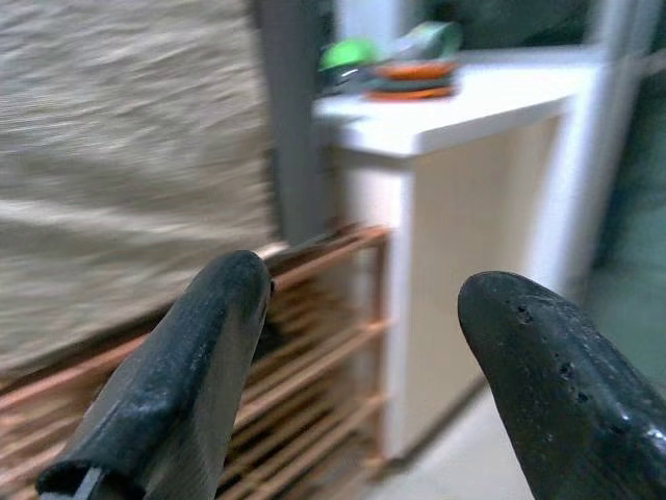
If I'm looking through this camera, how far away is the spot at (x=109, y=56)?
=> 355 mm.
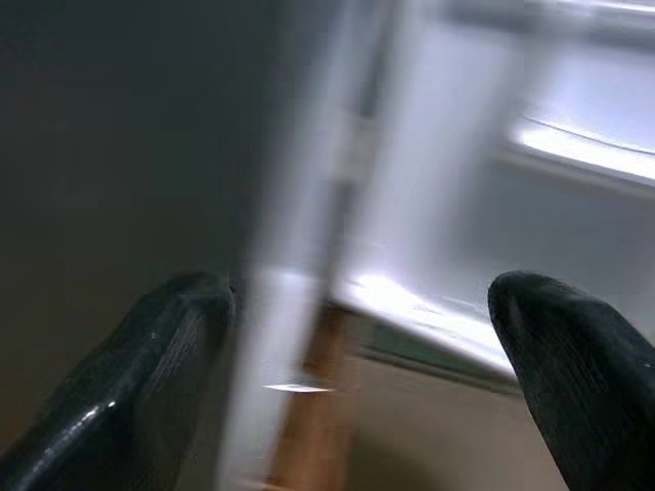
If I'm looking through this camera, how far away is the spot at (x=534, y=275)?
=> 90 mm.
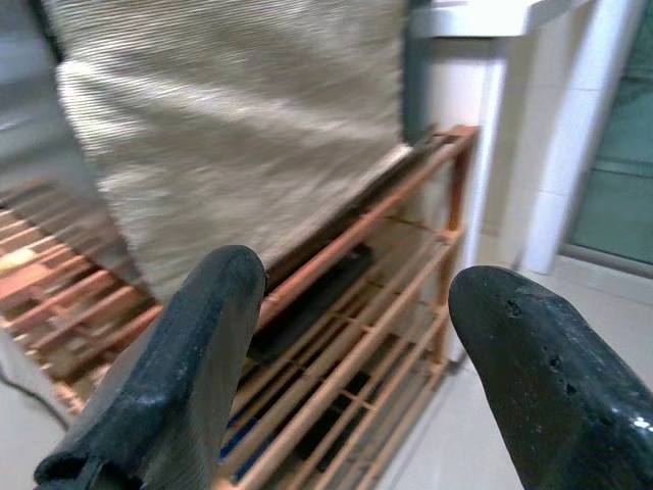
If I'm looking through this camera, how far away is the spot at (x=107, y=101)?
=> 223 mm.
